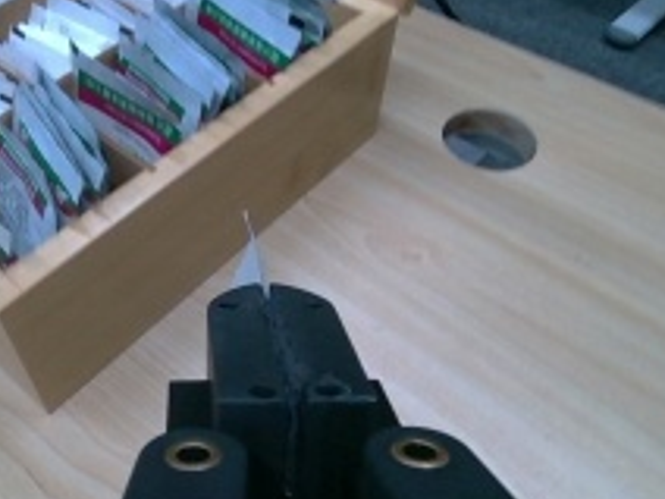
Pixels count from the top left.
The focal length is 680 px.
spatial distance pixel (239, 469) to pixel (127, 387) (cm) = 22.3
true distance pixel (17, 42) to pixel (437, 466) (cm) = 30.3
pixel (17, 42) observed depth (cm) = 30.2
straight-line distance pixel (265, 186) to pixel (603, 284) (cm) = 16.1
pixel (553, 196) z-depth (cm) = 37.2
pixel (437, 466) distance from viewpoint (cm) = 7.3
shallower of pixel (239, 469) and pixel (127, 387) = pixel (239, 469)
